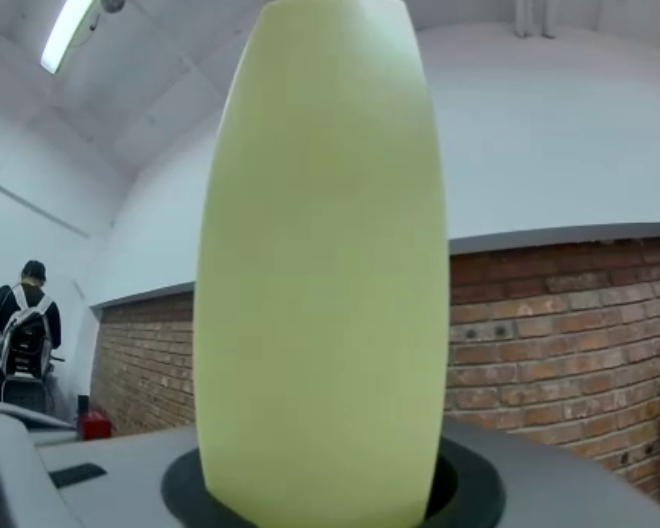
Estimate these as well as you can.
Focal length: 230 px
Prompt: From this vantage point, how far off is point (471, 412), in inches? Tell me briefly.
Response: Approximately 18.0 in.

Prompt: Tell me how far into the scene point (279, 379) sits, measured from the camera. Answer in inches. Tell me briefly.
Response: The depth is 1.9 in.

Prompt: distance point (171, 272) and point (233, 185)
Answer in inches. Tell me briefly.
Response: My estimate is 48.5 in.

Prompt: Give an estimate of the distance between point (279, 379) and point (201, 176). Answer in inches. Tell me briefly.
Response: That's roughly 62.0 in.

